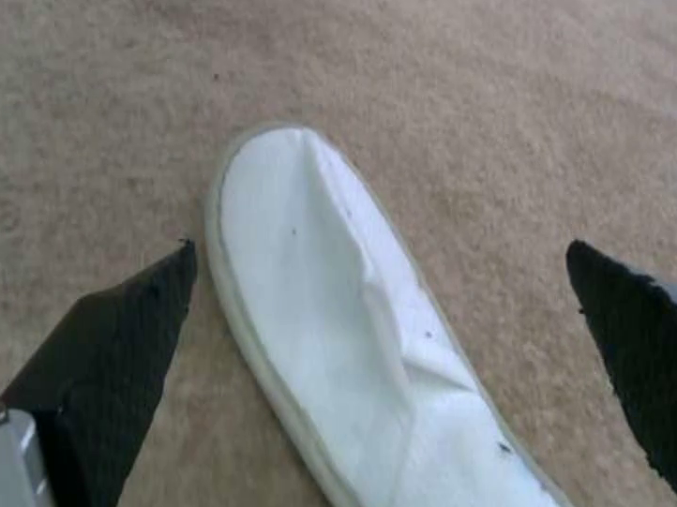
As far as I can tell, the spot at <601, 163> is 43.4 centimeters from the camera.
As far as I can tell, the spot at <145, 128> is 28.3 centimeters from the camera.
The spot at <281, 367> sits 21.1 centimeters from the camera.
The distance from the camera to the spot at <360, 0> is 45.8 centimeters.
